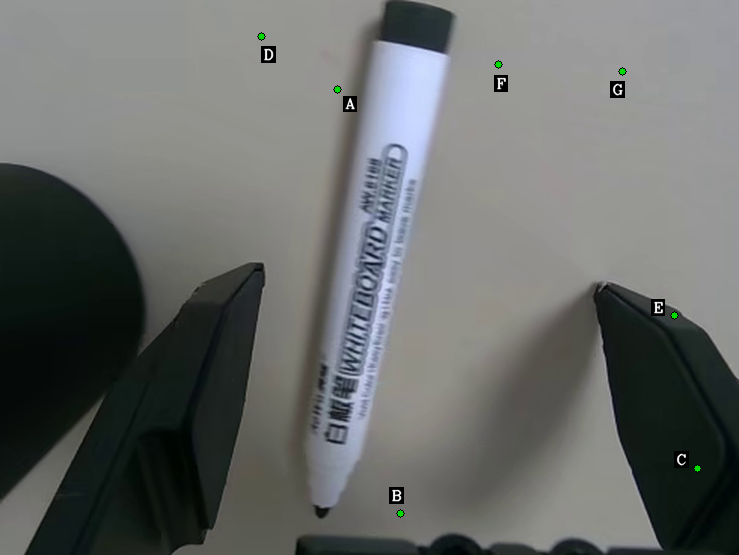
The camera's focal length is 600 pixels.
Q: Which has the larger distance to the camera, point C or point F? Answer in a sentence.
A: Point F sits farther back.
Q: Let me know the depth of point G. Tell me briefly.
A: Looks like 11.4cm.
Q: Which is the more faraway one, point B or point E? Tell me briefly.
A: Point B, by depth.
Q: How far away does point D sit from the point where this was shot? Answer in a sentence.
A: Its depth is about 12.1cm.
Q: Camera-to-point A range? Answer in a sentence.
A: Its depth is about 12.2cm.
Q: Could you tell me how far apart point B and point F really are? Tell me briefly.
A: Looks like 11.0cm.
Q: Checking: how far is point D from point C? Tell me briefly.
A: Best guess: 11.0cm.
